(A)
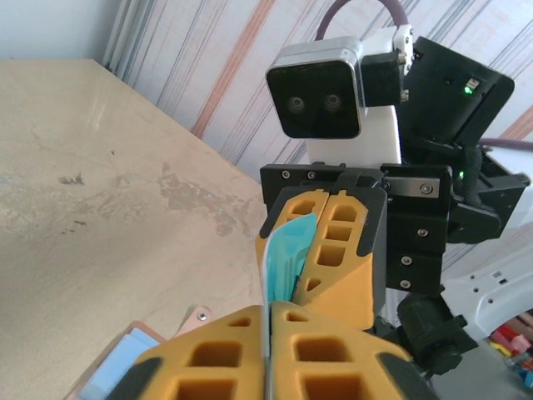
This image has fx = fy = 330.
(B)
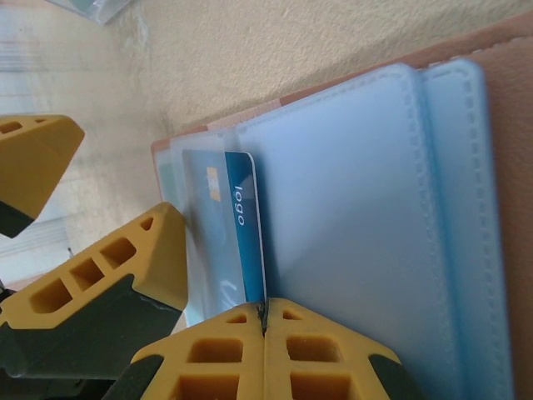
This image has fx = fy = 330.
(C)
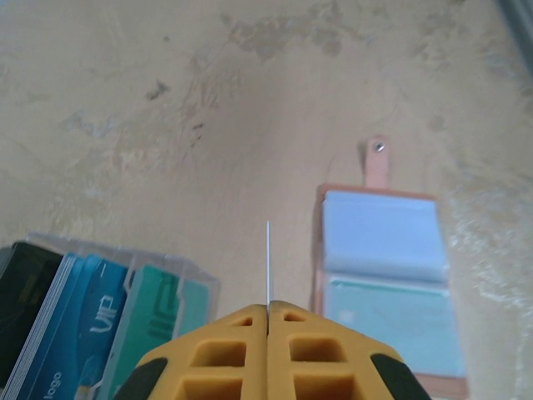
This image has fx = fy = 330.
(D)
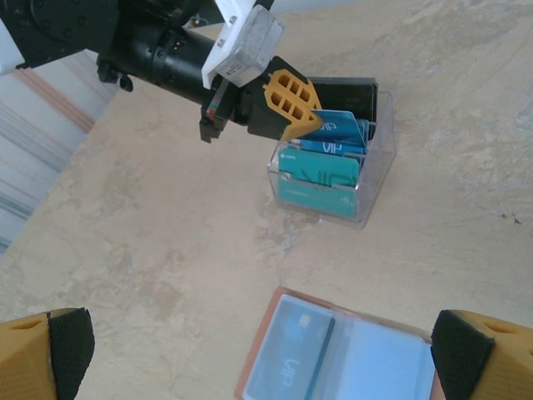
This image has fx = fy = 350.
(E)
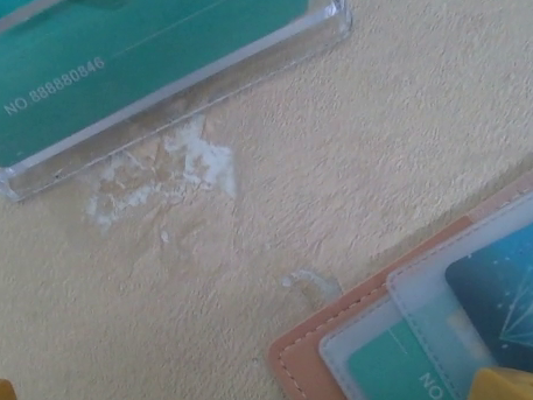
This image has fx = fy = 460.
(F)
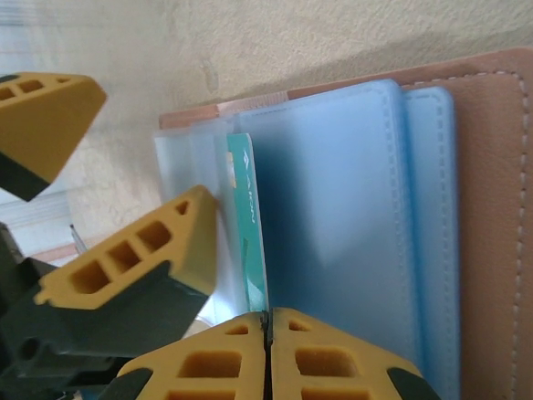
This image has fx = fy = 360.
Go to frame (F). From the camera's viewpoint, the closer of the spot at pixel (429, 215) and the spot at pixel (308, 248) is the spot at pixel (429, 215).
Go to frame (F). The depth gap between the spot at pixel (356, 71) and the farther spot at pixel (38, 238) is 59 cm.
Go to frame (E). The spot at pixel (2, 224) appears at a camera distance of 12 cm.
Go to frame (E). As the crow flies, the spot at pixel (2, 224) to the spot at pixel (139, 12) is 7 cm.
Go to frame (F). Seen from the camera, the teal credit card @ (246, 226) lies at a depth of 9 cm.
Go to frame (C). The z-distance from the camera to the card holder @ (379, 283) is 25 cm.
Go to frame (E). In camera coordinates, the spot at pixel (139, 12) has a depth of 10 cm.
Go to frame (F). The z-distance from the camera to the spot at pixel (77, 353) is 10 cm.
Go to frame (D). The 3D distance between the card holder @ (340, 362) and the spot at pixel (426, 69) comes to 33 cm.
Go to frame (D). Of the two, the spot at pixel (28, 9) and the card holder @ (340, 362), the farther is the card holder @ (340, 362).
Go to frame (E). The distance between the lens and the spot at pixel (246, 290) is 11 cm.
